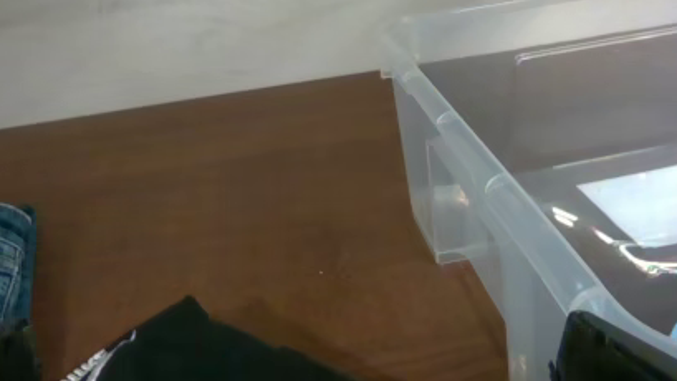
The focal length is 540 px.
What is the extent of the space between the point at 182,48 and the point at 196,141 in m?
0.131

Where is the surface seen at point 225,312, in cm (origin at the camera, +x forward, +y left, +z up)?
(33.7, 7.1, -7.5)

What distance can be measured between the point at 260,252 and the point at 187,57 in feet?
1.027

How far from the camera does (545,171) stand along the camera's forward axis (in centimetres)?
41.1

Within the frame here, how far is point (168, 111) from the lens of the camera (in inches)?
23.53

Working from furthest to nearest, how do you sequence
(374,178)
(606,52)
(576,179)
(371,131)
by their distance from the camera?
(371,131)
(374,178)
(576,179)
(606,52)

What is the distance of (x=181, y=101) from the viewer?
0.616 metres

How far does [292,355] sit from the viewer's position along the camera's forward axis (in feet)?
0.860

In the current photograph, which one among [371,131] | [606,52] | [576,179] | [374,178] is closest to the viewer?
[606,52]

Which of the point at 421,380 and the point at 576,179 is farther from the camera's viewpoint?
the point at 576,179

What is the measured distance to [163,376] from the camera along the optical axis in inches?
9.55

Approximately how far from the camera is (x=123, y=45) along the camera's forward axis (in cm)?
57.9

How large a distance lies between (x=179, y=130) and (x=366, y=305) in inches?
12.51

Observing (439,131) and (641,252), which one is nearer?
(439,131)

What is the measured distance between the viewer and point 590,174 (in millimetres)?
402

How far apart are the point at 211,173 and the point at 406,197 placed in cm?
17.8

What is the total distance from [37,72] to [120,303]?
37.1 cm

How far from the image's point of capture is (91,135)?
0.570m

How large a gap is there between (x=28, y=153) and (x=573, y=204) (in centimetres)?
52.0

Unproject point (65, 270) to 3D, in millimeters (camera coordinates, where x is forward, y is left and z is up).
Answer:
(385, 201, -59)

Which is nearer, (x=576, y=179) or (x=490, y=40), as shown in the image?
(x=490, y=40)

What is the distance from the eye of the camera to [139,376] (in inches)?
9.40

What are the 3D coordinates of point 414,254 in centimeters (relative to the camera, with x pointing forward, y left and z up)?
(36.3, -4.9, -4.2)
